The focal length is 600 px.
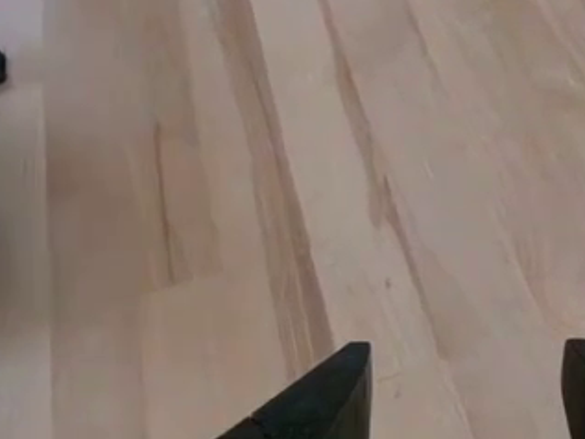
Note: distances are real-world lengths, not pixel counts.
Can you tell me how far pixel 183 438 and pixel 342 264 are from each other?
108 mm

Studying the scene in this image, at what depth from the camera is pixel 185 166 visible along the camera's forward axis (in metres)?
0.354

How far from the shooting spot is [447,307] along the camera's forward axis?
0.876 ft

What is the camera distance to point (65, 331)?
0.326 meters

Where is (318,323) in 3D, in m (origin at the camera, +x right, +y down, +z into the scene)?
(0.013, 0.050, 0.284)

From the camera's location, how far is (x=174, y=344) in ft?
0.994

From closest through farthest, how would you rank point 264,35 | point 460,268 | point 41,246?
point 460,268
point 41,246
point 264,35

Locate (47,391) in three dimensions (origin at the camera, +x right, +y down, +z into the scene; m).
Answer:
(-0.118, 0.085, 0.312)

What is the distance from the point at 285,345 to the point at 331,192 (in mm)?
84

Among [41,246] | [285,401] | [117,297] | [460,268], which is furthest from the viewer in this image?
[41,246]

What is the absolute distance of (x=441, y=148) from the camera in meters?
0.309

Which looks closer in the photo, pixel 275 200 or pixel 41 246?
pixel 275 200

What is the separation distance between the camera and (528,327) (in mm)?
251

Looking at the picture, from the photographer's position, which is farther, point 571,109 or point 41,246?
point 41,246

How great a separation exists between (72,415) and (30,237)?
0.364 ft

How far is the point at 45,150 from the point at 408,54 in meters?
0.224

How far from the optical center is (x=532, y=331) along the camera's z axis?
0.249 meters

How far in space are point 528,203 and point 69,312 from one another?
24.1 centimetres

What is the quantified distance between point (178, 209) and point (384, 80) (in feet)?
0.443

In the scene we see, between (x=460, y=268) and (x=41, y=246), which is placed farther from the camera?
(x=41, y=246)

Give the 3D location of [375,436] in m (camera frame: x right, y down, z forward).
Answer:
(0.036, 0.094, 0.250)

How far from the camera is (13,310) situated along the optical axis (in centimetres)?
34.2

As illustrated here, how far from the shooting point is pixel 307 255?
0.995 feet
